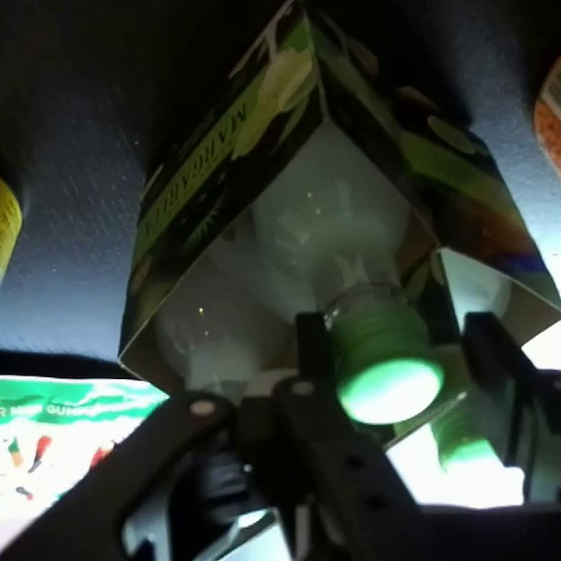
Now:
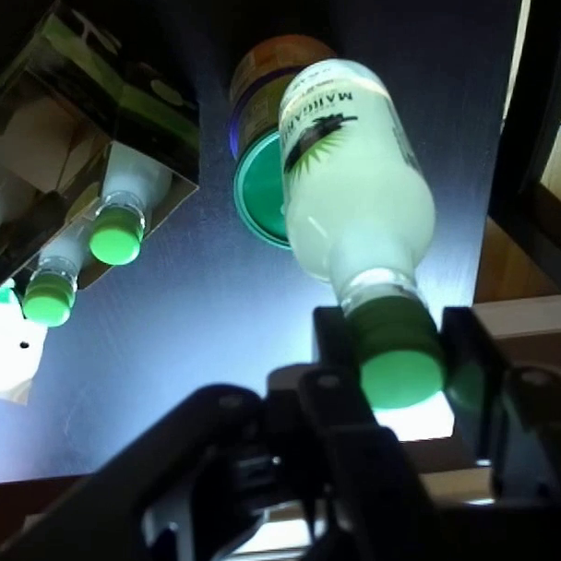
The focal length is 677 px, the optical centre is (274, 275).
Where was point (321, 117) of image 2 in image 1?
out of view
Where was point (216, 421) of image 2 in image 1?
on the gripper
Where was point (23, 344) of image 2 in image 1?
hidden
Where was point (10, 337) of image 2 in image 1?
hidden
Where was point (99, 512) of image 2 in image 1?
on the gripper
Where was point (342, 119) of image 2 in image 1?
out of view
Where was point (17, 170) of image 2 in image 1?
[286, 305]
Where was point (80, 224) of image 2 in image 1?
hidden
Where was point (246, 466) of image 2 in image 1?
on the gripper
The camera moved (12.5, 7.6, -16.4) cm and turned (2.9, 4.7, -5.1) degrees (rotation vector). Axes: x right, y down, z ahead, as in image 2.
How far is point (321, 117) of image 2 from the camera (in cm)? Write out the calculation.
Same point in image 1: out of view, so can't triangulate
Estimated depth ≈ 23.0 cm
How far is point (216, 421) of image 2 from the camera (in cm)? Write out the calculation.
Same point in image 1: it moves with the camera, so can't triangulate
Estimated depth ≈ 11.4 cm
